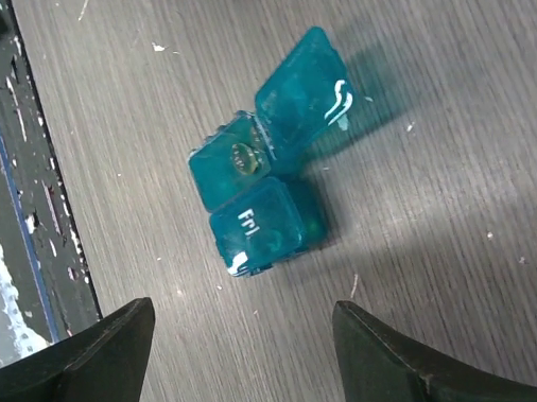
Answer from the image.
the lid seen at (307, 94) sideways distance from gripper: 2.1 centimeters right
